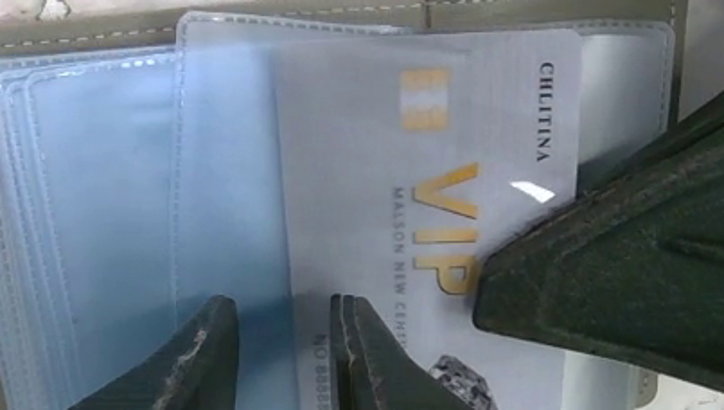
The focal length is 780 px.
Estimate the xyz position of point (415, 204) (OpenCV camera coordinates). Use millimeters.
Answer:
(10, 0, 150)

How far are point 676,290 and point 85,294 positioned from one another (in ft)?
0.35

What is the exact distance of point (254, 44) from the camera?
140 millimetres

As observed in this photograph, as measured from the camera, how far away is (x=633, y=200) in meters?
0.14

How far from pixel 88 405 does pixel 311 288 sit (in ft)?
0.23

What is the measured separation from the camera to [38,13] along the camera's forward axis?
0.14 metres

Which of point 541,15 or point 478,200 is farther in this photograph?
point 541,15

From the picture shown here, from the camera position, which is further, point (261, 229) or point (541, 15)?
point (541, 15)

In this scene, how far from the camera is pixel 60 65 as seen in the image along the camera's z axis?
5.29 inches

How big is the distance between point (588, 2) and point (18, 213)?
12.7cm

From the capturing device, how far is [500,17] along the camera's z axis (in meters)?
0.17

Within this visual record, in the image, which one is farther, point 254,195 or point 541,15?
point 541,15

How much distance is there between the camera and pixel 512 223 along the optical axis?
0.15 m

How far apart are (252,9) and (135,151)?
35 mm

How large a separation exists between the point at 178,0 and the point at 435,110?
0.170 ft

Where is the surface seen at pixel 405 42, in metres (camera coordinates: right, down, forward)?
(0.008, -0.030, 0.144)

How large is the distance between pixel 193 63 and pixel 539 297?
76 mm

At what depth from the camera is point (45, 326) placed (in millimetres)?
146

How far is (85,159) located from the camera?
0.14 meters

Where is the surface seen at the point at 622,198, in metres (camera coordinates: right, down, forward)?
(0.045, -0.001, 0.136)

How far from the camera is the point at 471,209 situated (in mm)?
151
